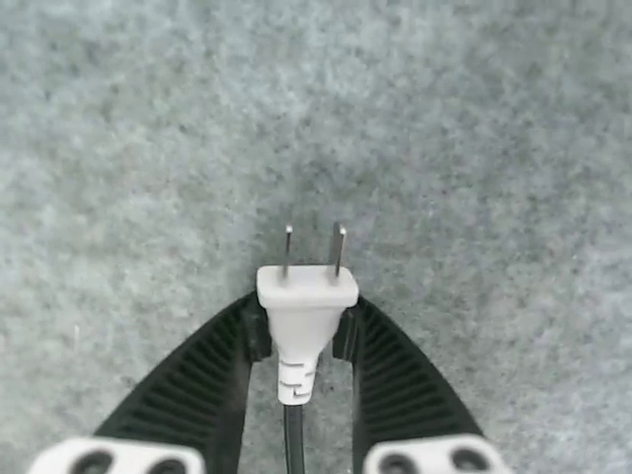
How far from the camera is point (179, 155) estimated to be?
12.5 cm

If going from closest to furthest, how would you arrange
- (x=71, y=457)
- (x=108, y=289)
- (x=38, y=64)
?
(x=71, y=457) → (x=38, y=64) → (x=108, y=289)

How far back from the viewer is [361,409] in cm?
9.1

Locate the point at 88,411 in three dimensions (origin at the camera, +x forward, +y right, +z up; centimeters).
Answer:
(15.0, -7.9, -5.8)

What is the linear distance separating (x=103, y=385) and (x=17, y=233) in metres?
0.055

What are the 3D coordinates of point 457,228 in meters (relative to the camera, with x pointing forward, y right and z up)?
(0.134, 0.040, 0.003)

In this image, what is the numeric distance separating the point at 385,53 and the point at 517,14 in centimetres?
3.5

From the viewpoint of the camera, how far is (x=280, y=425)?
0.154 m

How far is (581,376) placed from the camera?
15.2 cm

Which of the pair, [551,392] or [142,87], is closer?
[142,87]

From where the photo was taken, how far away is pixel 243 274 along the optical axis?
136mm

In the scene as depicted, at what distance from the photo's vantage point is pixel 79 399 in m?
0.148

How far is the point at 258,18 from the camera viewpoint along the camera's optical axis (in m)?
0.115

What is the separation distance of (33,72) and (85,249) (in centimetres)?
5.0

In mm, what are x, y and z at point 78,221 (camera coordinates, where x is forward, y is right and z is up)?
(129, -71, 5)

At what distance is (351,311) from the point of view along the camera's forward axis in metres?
0.120

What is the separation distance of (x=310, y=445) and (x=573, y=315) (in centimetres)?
9.8

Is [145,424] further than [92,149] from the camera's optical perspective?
No

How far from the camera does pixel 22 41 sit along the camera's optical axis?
0.374 feet

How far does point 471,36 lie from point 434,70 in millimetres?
12

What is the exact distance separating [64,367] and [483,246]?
0.138 metres

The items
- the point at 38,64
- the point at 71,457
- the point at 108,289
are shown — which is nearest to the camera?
the point at 71,457
